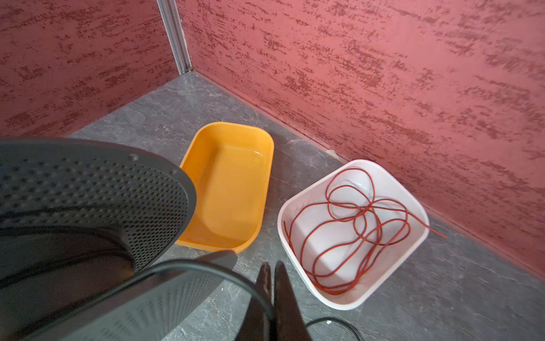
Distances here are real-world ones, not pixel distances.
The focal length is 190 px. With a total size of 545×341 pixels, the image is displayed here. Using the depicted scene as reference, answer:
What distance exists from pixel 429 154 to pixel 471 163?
5.7 centimetres

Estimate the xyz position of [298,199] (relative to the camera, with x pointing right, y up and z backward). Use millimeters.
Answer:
(52, -55, -339)

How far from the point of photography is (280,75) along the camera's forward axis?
459 mm

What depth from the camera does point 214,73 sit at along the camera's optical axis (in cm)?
61.9

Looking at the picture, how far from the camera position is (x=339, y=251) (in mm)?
345

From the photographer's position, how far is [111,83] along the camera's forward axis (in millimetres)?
533

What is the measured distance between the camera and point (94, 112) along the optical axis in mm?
535

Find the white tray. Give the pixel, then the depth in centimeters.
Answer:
(389, 266), 28.5 centimeters

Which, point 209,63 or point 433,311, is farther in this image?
point 209,63

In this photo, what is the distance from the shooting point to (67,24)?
414mm

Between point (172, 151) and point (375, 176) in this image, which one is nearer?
point (375, 176)

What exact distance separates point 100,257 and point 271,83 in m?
0.463

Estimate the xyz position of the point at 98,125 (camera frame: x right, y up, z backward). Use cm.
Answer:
(-43.0, 9.5, -48.1)

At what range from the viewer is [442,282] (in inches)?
13.06

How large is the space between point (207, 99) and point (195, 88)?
6.2 centimetres

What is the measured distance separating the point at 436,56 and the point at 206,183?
0.431 metres

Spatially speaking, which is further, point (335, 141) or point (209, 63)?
point (209, 63)

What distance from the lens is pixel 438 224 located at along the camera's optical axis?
39.0 cm
